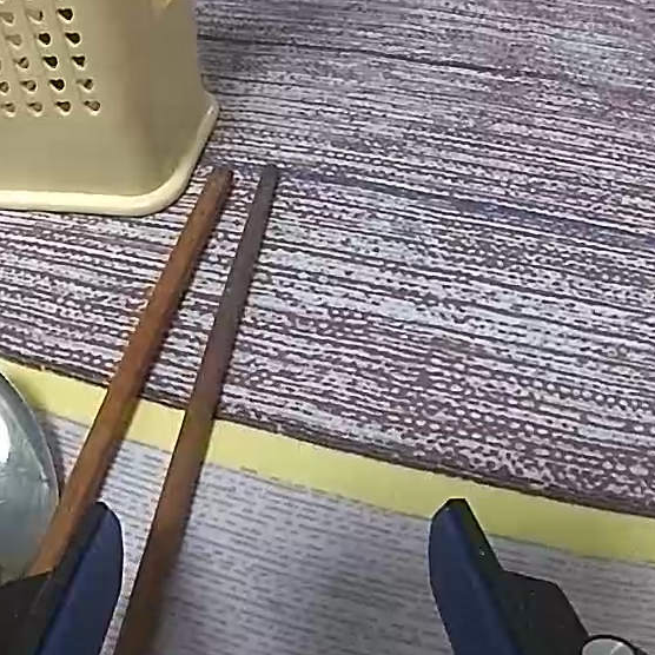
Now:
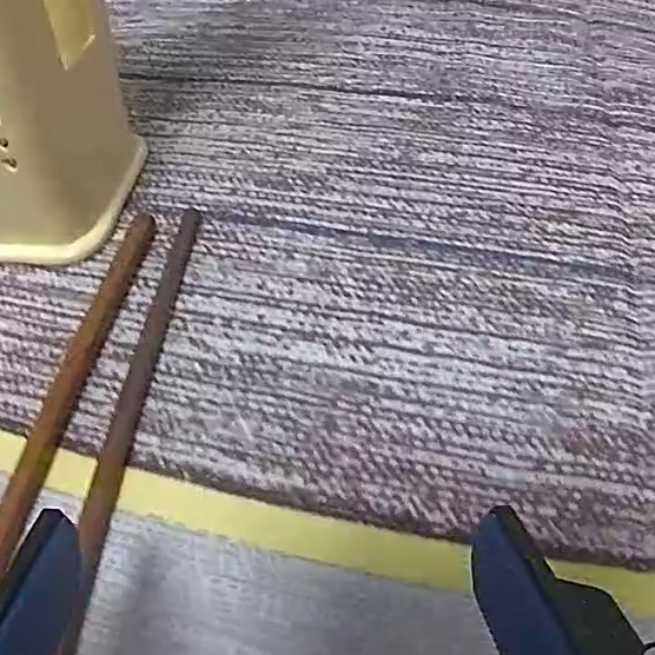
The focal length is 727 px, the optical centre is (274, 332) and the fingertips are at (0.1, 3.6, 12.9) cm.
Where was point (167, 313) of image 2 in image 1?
[251, 267]
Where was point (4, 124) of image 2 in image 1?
[90, 64]
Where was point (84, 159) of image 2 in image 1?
[165, 108]
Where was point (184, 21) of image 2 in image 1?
out of view
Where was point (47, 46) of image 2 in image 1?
out of view
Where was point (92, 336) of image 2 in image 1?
[172, 287]
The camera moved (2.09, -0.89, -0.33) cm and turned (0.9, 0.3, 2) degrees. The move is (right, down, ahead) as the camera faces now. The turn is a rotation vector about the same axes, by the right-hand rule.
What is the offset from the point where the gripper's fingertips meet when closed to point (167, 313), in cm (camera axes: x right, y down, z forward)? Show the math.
Match in image 1: (251, 267)
Lens distortion: small
With the camera's turn undone = (251, 267) rotated by (-0.9, -0.3, -2) degrees = (245, 279)
Parallax in x = 245 − 167 = 78 px
Pixels from centre = 245 − 274 = -29 px
Depth = (focal length × move right − pixels from centre × move ahead) ÷ parallax = (727 × 2.09 − (-29) × (-0.33)) ÷ 78 = (1519.43 − 9.57) ÷ 78 = 1509.86 ÷ 78 = 19.4 cm
Right of the camera = (x − centre x) × depth ÷ focal length = (167 − 274) × 19.4 ÷ 727 = -2.9 cm
Down from the camera = (y − centre y) × depth ÷ focal length = (313 − 332) × 19.4 ÷ 727 = -0.5 cm
From the fingertips = (right, down, depth) − fingertips = (-2.9, -0.5, 19.4) − (0.1, 3.6, 12.9) = (-3.0, -4.1, 6.5) cm
Between the fingers? no
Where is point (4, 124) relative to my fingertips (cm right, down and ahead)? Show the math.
Match in image 1: (90, 64)
Lens distortion: too large to triangulate
Depth by eye ≈ 17.4 cm
Right of the camera ≈ -7.0 cm
Down from the camera ≈ -5.4 cm
From the fingertips = (right, down, depth) − fingertips = (-7.0, -5.4, 17.4) − (0.1, 3.6, 12.9) = (-7.1, -9.0, 4.5) cm
Between the fingers? no
